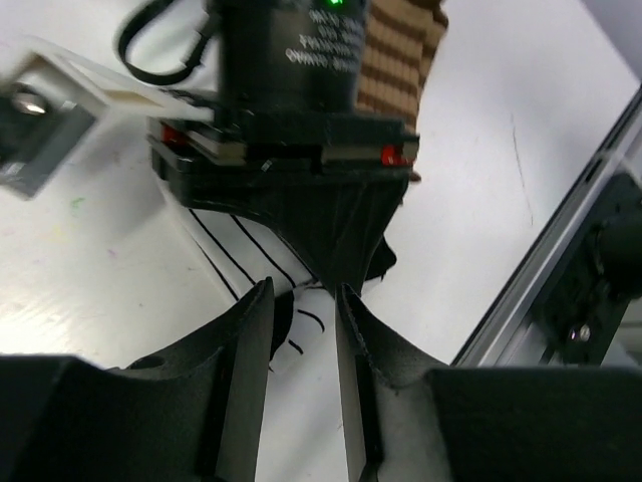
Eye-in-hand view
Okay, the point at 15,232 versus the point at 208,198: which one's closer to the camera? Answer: Comparing the point at 15,232 and the point at 208,198, the smaller distance from the camera belongs to the point at 208,198.
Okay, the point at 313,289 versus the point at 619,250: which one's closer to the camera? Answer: Comparing the point at 313,289 and the point at 619,250, the smaller distance from the camera belongs to the point at 313,289.
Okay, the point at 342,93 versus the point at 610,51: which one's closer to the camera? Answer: Comparing the point at 342,93 and the point at 610,51, the smaller distance from the camera belongs to the point at 342,93.
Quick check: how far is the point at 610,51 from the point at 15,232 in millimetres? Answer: The direct distance between the point at 610,51 and the point at 15,232 works out to 565 mm.
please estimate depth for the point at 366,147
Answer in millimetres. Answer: Measured from the camera, the point at 366,147 is 152 mm away.
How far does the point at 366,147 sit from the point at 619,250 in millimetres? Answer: Between the point at 619,250 and the point at 366,147, the distance is 263 mm.
